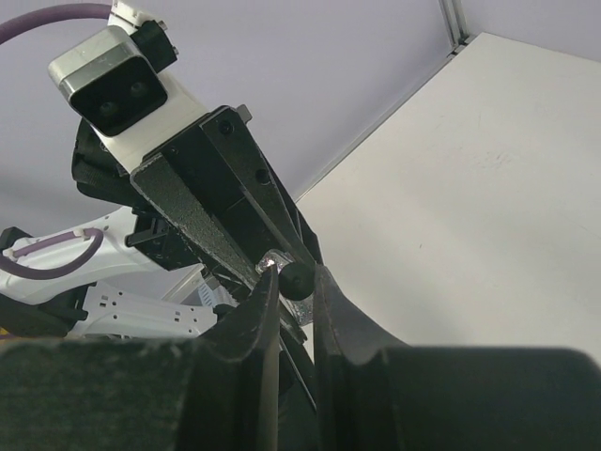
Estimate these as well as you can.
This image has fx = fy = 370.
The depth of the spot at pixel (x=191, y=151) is 0.199 m.
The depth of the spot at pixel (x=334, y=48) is 0.734 m.
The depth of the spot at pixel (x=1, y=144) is 0.582 m.
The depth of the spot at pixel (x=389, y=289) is 0.625 m.
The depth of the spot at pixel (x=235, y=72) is 0.681 m.
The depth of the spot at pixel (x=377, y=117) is 0.879 m.
